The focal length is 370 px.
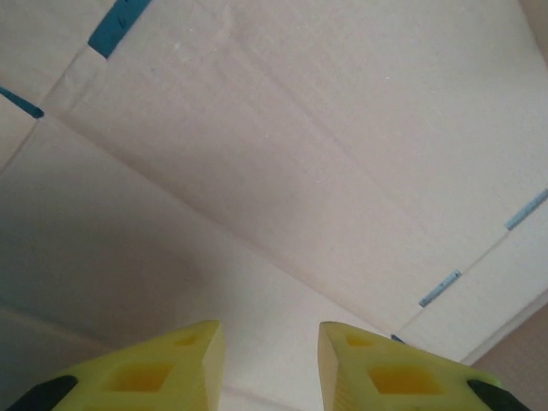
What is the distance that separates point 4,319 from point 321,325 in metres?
0.072

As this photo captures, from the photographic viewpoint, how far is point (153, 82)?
7.9cm

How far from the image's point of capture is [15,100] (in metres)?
0.070

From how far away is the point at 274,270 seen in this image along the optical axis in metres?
0.108

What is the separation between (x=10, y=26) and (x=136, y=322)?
7.1 cm

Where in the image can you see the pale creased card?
(293, 167)

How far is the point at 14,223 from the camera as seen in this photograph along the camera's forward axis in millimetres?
77

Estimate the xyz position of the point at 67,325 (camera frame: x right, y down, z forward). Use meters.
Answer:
(-0.049, 0.029, 0.087)

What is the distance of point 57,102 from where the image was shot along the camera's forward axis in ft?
0.240

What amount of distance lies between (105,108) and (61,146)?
0.012 m

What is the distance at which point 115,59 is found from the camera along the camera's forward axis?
7.4 centimetres

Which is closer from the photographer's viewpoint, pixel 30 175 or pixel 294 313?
pixel 30 175

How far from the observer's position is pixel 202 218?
0.094m

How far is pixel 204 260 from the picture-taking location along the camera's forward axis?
9.8cm

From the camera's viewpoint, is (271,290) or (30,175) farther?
(271,290)

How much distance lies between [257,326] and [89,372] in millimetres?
55

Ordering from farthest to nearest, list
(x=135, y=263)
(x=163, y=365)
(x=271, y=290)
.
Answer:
(x=271, y=290) > (x=135, y=263) > (x=163, y=365)

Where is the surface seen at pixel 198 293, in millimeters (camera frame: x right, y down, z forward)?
(-21, 24, 101)
